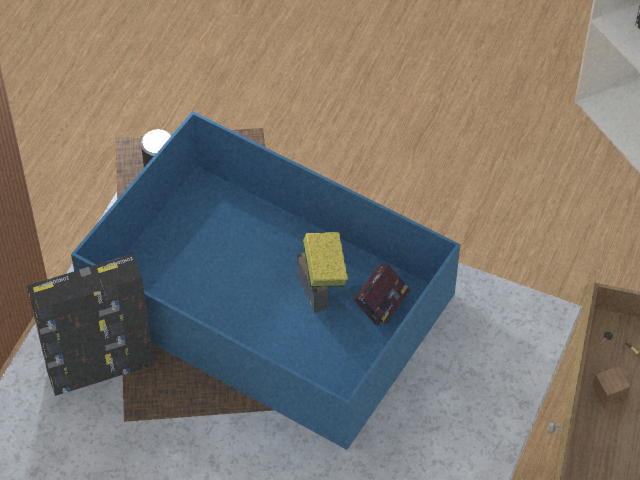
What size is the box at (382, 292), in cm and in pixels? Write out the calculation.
True size ≈ 9.8 cm
Edges: (367, 315), (396, 274)
Size in the image = √((396 - 367)² + (315 - 274)²) = 50 px
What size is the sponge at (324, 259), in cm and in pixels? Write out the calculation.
True size ≈ 10.7 cm
Edges: (320, 233), (329, 286)
Size in the image = √((329 - 320)² + (286 - 233)²) = 54 px
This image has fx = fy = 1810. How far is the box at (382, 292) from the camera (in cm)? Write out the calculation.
Distance from the camera = focal length · true size / size in the image = 1810 · 9.8 / 50 = 354.8 cm
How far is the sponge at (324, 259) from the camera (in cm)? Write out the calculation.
Distance from the camera = focal length · true size / size in the image = 1810 · 10.7 / 54 = 358.6 cm
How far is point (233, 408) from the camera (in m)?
3.35
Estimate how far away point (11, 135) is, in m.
3.86
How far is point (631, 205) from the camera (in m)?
4.53
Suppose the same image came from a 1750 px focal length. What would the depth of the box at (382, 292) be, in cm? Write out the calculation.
Distance from the camera = focal length · true size / size in the image = 1750 · 9.8 / 50 = 343.0 cm
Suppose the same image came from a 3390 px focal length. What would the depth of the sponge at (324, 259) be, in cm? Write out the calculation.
Distance from the camera = focal length · true size / size in the image = 3390 · 10.7 / 54 = 671.7 cm
